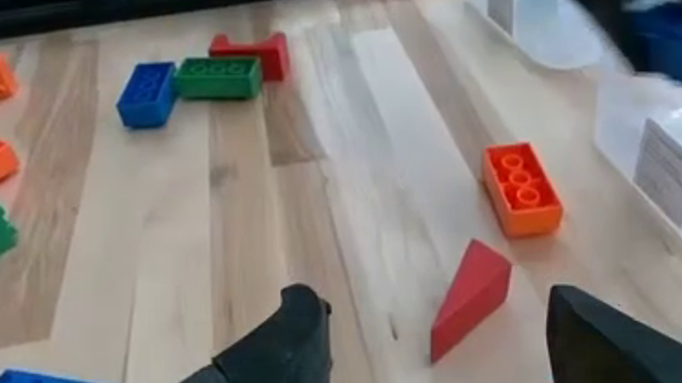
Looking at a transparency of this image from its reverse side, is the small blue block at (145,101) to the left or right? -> right
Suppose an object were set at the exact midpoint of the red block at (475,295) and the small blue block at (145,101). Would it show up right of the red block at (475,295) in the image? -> no
